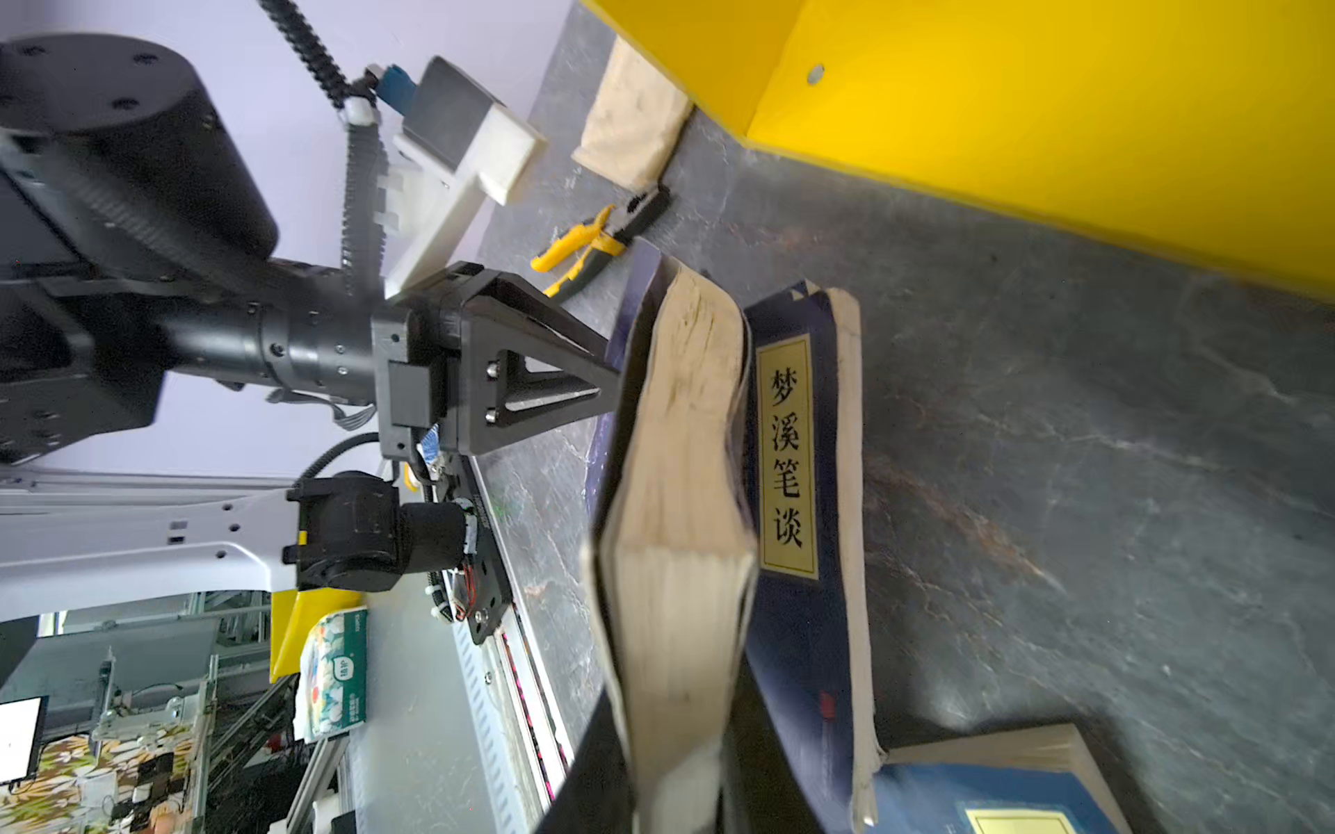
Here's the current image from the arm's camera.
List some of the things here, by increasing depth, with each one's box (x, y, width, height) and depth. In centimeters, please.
- yellow box: [586, 0, 749, 300], 14.3 cm
- yellow black pliers: [531, 185, 139, 117], 36.1 cm
- beige cloth: [572, 38, 120, 154], 36.4 cm
- green white tissue pack: [294, 607, 74, 135], 62.3 cm

